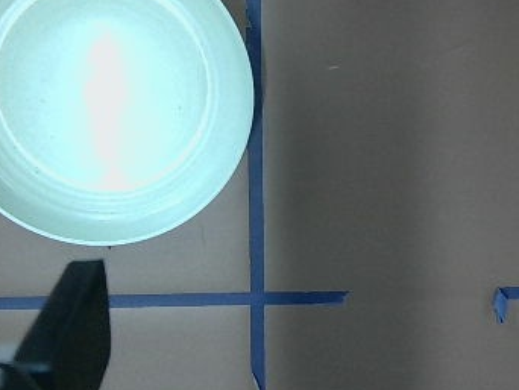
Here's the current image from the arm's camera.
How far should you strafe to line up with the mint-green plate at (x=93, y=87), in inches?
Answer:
left by 5
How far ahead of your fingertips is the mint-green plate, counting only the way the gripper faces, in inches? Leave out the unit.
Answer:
12
